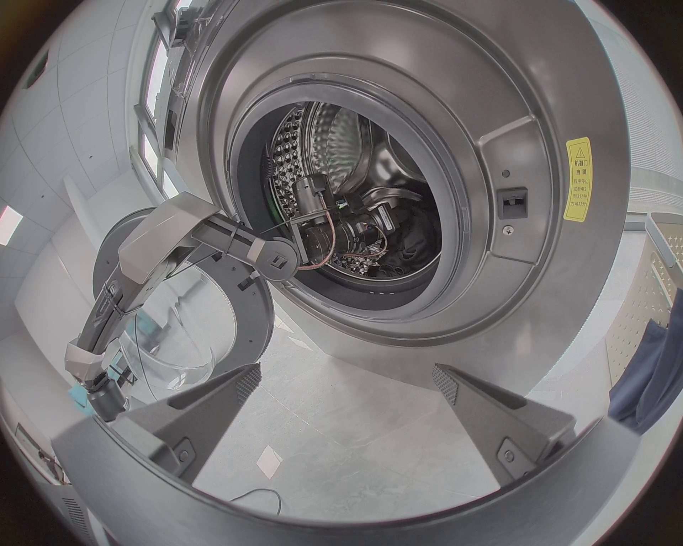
Operator: Need depth of the point at column 509, row 245 from the camera. Report lengths in mm. No need to be exact.
Robot: 112 millimeters
Operator: Compared with the point at column 274, row 377, is the point at column 384, row 371 farther from the camera? Answer yes or no.
Robot: no
Operator: Measure the straight-line distance from the point at column 231, row 277 to the point at column 362, row 161. Report lengths in mm. No need to be exact.
Robot: 379 millimeters
Operator: what is distance of the point at column 362, row 161 to the camera
Report lengths in mm. No need to be exact.
Robot: 393 millimeters
